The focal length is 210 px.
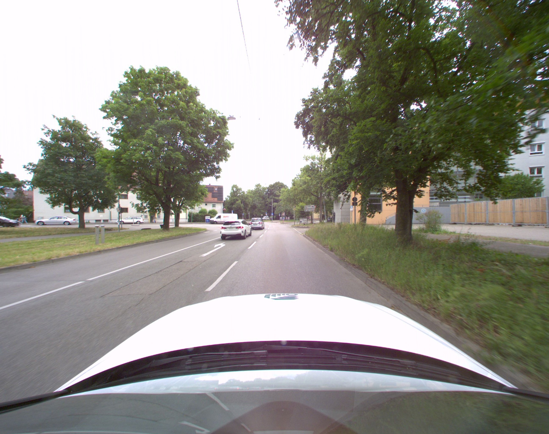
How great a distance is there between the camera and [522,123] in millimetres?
2111

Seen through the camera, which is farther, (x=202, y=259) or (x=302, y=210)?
(x=302, y=210)

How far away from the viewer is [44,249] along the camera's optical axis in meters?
10.3

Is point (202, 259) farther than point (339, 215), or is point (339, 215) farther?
point (339, 215)

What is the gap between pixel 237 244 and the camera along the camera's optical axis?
12.5 meters

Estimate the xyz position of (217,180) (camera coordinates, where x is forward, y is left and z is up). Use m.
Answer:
(22.53, 6.69, 3.78)

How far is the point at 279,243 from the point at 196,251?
4.77 m

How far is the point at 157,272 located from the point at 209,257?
2.29 m

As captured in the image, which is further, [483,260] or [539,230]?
[539,230]

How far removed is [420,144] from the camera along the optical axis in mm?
3580

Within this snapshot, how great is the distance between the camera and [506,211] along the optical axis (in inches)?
677

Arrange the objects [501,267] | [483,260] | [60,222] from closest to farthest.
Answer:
1. [501,267]
2. [483,260]
3. [60,222]

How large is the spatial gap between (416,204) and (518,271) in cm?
2892

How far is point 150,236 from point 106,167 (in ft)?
28.9

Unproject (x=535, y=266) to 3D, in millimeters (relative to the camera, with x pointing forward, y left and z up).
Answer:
(4359, -5453, -1054)

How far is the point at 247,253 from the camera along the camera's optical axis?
9.09 meters

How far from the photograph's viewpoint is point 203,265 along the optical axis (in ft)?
22.3

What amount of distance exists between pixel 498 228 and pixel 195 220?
50.7 m

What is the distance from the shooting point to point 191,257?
8.42 m

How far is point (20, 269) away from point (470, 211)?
3068 cm

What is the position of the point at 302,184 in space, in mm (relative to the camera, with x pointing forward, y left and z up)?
(30135, -3595, 4555)

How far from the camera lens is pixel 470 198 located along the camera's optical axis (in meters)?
28.7

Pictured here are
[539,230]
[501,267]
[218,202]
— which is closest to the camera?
[501,267]
